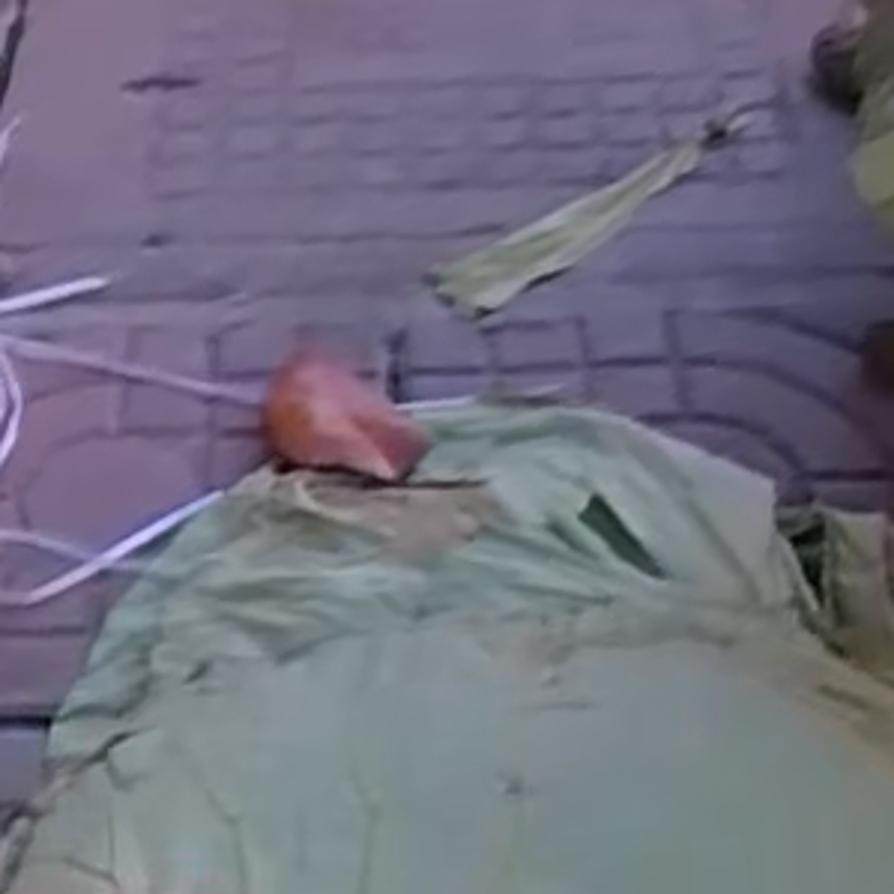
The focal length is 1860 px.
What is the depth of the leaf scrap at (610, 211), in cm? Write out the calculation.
Edge pixels: (433, 291), (751, 116)
Real size ≈ 22.6 cm
Size in pixels = √((751 − 433)² + (291 − 116)²) = 363 px
Distance from the camera = focal length × real size ÷ size in pixels = 1860 × 22.6 ÷ 363 = 115.8 cm
